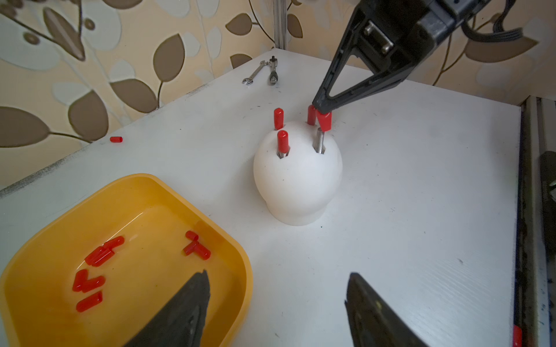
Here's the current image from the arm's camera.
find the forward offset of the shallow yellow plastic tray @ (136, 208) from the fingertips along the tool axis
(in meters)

0.171 meters.

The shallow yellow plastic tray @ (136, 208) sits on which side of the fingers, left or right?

Left.

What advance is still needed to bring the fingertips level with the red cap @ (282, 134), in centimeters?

13.1 centimeters.

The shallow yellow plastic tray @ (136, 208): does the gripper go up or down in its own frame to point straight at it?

Down.

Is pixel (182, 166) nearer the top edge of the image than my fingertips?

Yes.

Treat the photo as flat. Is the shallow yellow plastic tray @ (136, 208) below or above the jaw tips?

Above.

